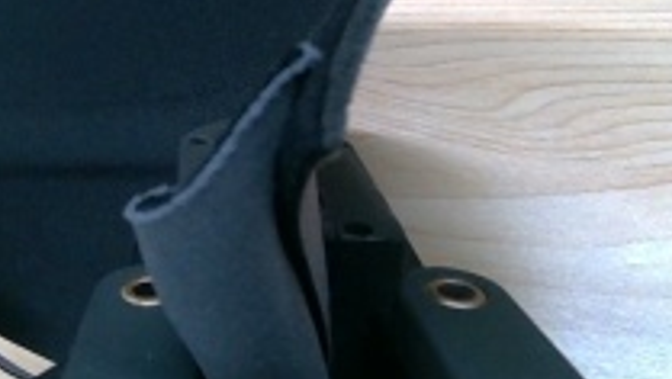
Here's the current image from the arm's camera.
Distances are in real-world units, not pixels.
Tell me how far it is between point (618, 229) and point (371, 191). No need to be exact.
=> Approximately 12 cm.
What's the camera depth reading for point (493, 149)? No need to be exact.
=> Approximately 21 cm.
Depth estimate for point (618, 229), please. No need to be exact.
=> Approximately 19 cm.
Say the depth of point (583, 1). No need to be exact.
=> Approximately 24 cm.
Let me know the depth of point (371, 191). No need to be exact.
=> Approximately 9 cm.
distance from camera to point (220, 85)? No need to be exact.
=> Approximately 22 cm.
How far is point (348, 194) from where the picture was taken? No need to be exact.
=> Approximately 9 cm.
